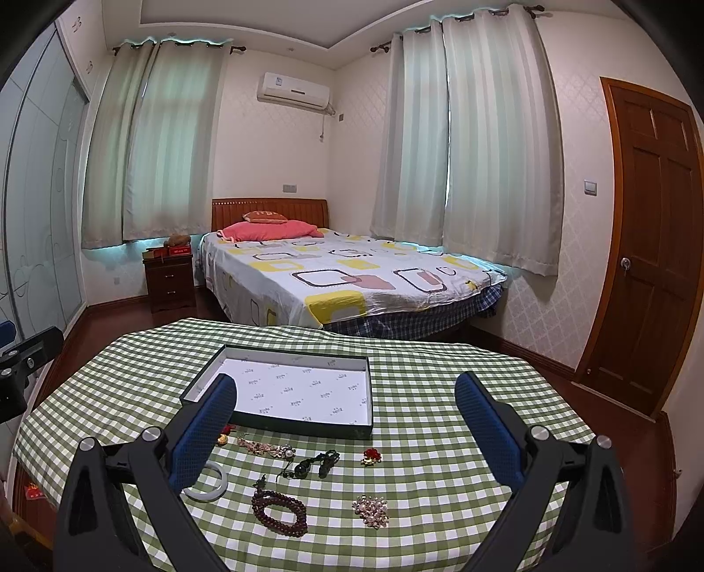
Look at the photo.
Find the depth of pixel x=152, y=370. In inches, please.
19 inches.
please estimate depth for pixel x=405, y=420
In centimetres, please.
43 centimetres.
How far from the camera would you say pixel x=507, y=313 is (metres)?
1.61 metres.
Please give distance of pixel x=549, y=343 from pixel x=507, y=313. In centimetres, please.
38 centimetres.
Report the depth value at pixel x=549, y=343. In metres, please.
1.38 metres.
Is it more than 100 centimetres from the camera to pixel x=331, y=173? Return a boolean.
True
